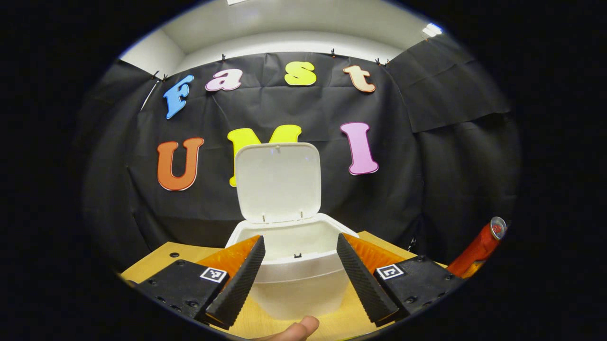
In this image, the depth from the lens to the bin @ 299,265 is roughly 14.2 cm.
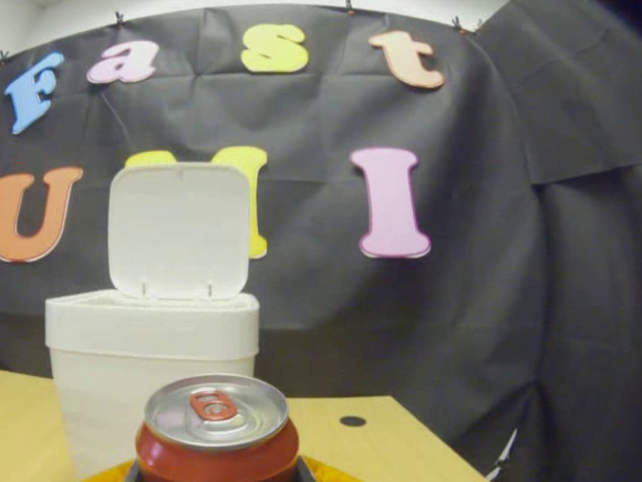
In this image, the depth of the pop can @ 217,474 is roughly 8.2 cm.
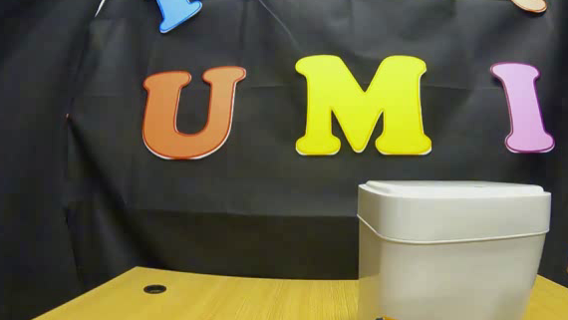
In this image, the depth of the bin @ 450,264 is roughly 22.5 cm.
